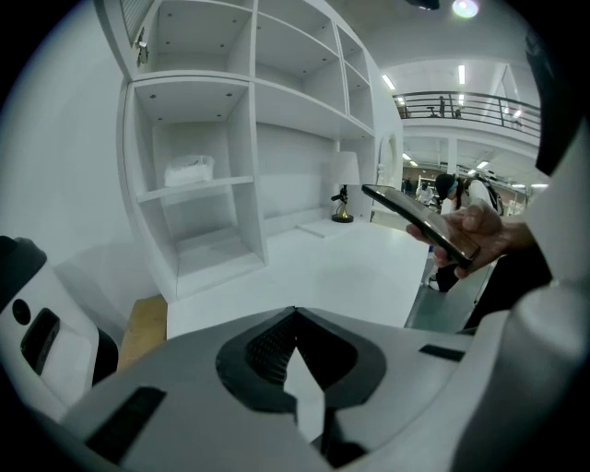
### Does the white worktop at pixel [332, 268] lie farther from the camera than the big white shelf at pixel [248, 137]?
Yep

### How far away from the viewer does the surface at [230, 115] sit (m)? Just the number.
0.370

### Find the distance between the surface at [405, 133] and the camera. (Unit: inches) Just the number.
127.4

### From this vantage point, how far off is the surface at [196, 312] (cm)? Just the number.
25.6

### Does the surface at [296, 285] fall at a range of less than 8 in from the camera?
Nope

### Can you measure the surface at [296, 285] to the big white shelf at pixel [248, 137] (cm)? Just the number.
40.5

